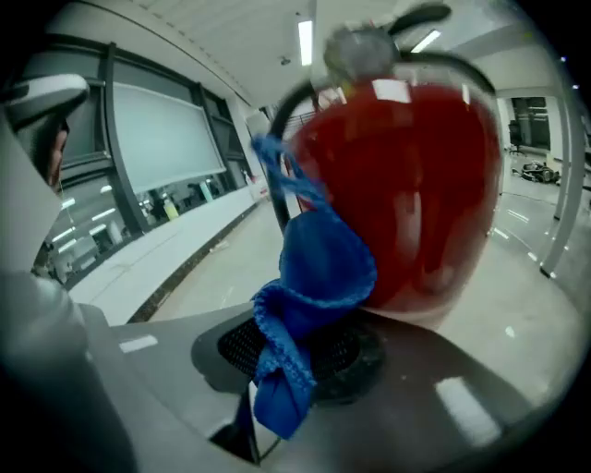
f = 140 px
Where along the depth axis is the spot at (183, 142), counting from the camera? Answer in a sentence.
From where the picture was taken, the spot at (183, 142) is about 1252 mm away.

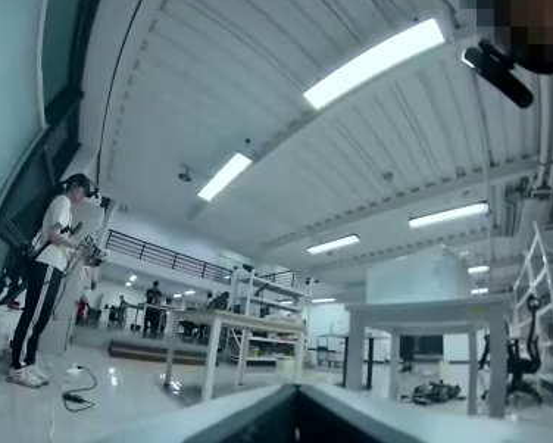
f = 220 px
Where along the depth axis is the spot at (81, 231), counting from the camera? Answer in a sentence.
From where the picture was taken, the spot at (81, 231) is about 2092 mm away.

